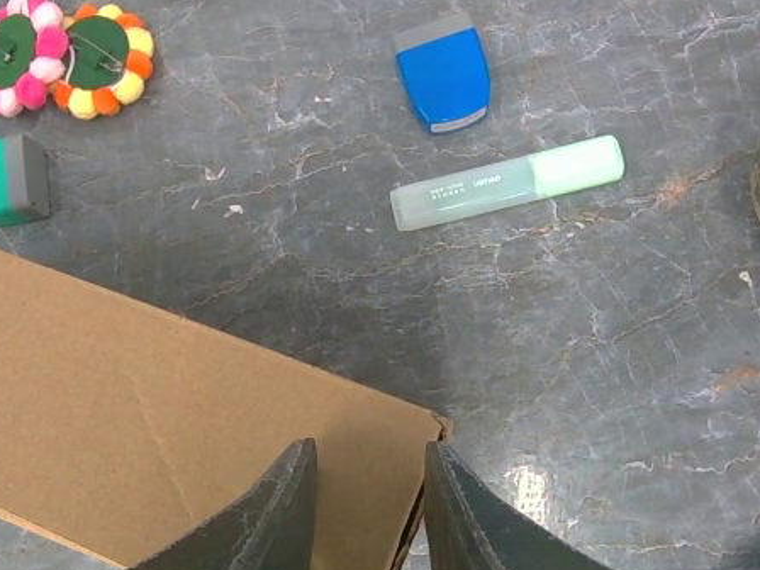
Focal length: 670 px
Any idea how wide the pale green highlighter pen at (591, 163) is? 2.2 centimeters
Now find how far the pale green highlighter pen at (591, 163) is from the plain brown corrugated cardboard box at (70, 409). 26.8 centimeters
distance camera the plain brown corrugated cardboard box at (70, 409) 16.1 centimeters
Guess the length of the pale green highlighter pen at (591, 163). 11.5 centimeters
